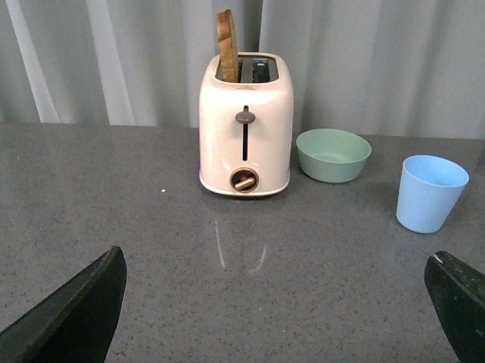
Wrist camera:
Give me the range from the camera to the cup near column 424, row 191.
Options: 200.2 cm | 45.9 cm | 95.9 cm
45.9 cm
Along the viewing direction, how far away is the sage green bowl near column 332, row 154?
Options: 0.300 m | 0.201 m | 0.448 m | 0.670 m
0.670 m
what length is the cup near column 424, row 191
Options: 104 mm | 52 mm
104 mm
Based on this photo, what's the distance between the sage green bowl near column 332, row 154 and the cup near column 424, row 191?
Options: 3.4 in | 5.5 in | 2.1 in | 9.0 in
9.0 in
